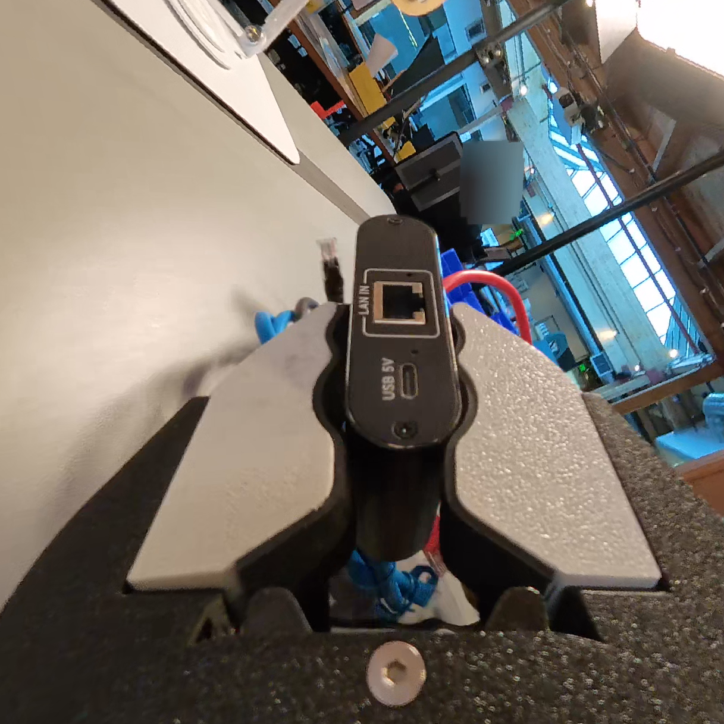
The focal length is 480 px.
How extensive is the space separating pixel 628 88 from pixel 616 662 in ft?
3.039

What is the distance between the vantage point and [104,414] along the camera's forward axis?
0.148m

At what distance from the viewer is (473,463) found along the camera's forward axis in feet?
0.257

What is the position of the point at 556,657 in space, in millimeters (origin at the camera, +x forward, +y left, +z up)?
(50, -21, -31)

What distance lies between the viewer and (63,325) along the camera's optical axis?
5.86 inches

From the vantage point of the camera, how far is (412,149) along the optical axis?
302.4 cm

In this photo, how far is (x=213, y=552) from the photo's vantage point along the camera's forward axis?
6.8 cm

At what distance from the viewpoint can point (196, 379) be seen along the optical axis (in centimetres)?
19.0

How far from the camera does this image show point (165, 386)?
17.4 cm

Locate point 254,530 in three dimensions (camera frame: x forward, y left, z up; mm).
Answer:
(70, 15, -24)

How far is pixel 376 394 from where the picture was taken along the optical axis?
93mm

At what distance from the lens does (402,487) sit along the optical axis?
0.096 meters

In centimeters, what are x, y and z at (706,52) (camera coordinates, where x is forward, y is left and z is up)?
(60.3, -47.3, 42.6)
